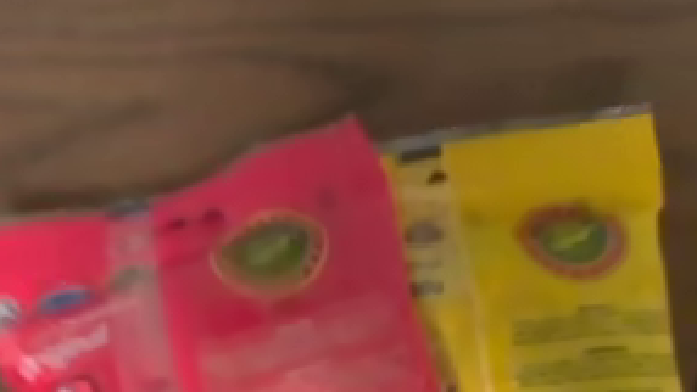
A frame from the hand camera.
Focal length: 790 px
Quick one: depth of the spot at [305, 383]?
183 millimeters
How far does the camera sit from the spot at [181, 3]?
261 millimeters
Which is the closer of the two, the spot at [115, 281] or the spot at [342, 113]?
The spot at [115, 281]
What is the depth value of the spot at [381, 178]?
222 millimeters
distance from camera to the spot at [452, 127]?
252 millimeters
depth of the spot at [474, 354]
213 millimeters
